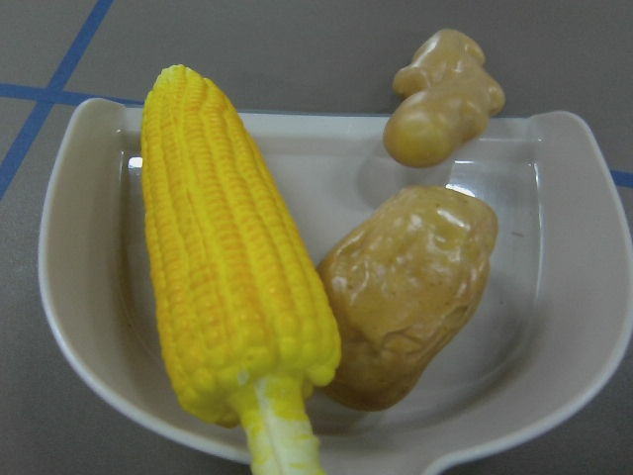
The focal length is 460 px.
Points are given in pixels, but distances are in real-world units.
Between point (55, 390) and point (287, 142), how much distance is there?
0.16m

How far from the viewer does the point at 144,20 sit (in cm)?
30.6

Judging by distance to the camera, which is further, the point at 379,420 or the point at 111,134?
the point at 111,134

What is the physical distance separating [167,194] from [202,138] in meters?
0.03

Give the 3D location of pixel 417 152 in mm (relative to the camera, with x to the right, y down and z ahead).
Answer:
(50, -43, 227)

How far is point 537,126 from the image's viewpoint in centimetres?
26.5

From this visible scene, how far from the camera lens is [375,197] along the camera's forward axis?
243mm

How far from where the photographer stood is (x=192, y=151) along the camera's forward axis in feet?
0.56

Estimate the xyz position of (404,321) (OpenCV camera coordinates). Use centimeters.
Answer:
(3.0, 2.7, 15.6)

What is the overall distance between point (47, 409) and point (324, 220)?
0.15 metres

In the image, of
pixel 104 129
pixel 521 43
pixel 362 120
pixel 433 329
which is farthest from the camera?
pixel 521 43

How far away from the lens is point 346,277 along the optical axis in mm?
167

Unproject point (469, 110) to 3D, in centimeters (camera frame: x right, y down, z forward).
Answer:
(7.7, -6.5, 23.1)

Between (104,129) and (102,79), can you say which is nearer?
(104,129)

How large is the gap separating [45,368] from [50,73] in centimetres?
18.3

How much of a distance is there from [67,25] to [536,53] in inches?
12.21

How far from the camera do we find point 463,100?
23.2cm

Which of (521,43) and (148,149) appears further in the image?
(521,43)

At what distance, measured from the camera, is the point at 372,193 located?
0.803 ft

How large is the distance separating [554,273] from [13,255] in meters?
0.26

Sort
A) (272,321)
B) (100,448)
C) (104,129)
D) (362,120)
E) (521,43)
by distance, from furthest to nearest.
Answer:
(521,43) > (362,120) > (104,129) > (100,448) > (272,321)

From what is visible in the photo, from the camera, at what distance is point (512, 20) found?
320mm

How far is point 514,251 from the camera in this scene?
0.23 metres
